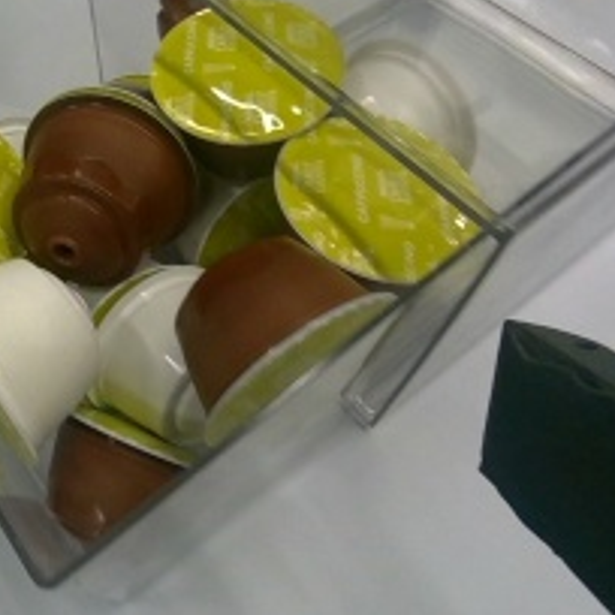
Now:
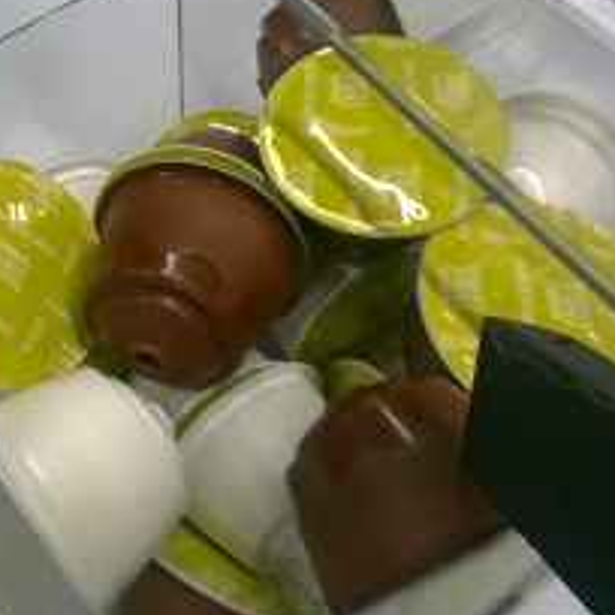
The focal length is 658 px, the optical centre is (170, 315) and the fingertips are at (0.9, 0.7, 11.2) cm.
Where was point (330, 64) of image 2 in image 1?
[207, 21]
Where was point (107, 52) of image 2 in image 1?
[29, 26]
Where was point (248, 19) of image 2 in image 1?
out of view
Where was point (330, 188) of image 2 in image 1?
[206, 111]
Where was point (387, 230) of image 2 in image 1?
[251, 139]
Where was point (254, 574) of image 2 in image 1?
[164, 438]
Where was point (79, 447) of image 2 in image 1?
[10, 312]
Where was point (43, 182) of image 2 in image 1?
out of view
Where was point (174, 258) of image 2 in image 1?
[82, 164]
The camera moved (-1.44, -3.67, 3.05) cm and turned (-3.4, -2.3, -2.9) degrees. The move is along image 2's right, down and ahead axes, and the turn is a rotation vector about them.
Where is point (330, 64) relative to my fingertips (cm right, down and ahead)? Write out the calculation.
In image 1: (207, 21)
Lens distortion: small
Corrected for the turn = (207, 21) rotated by (3.4, 2.3, 2.9) degrees = (251, -25)
Parallax in y = -25 - 64 = -89 px
Pixels from centre = -25 - 315 = -340 px
Depth = (focal length · move down - pixels from centre · move ahead) / parallax = (658 · (-3.67) - (-340) · 3.05) / (-89) = (-2414.86 - (-1037)) / (-89) = -1377.86 / (-89) = 15.5 cm
Right of the camera = (x - centre x) · depth / focal length = (330 - 170) · 15.5 / 658 = 3.8 cm
Down from the camera = (y - centre y) · depth / focal length = (64 - 315) · 15.5 / 658 = -5.9 cm
Offset = (right, down, depth) - fingertips = (3.8, -5.9, 15.5) - (0.9, 0.7, 11.2) = (2.9, -6.6, 4.3) cm
Between the fingers? no
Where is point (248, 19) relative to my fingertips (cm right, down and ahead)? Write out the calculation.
In image 1: out of view, so can't triangulate
Depth by eye ≈ 18.0 cm
Right of the camera = (x - centre x) · depth / focal length = (248 - 170) · 18.0 / 658 = 2.1 cm
Down from the camera = (y - centre y) · depth / focal length = (19 - 315) · 18.0 / 658 = -8.1 cm
Offset = (right, down, depth) - fingertips = (2.1, -8.1, 18.0) - (0.9, 0.7, 11.2) = (1.2, -8.8, 6.8) cm
Between the fingers? no
